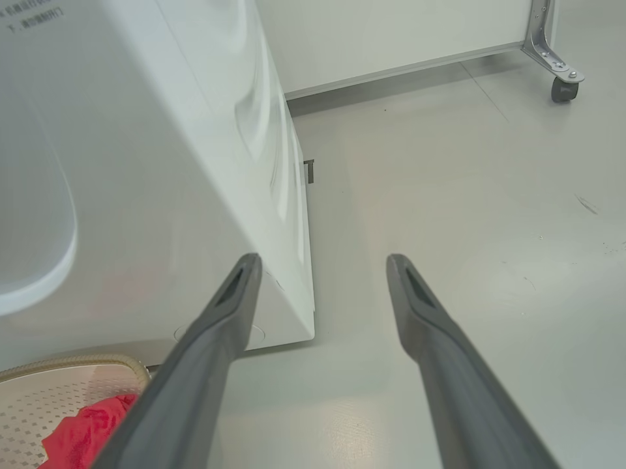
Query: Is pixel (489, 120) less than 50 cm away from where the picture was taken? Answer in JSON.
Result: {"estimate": false}
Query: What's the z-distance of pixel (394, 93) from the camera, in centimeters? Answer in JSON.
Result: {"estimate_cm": 87.7}
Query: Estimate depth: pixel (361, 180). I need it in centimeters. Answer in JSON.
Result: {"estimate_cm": 67.4}
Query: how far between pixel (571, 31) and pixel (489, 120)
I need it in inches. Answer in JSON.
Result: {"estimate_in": 19.0}
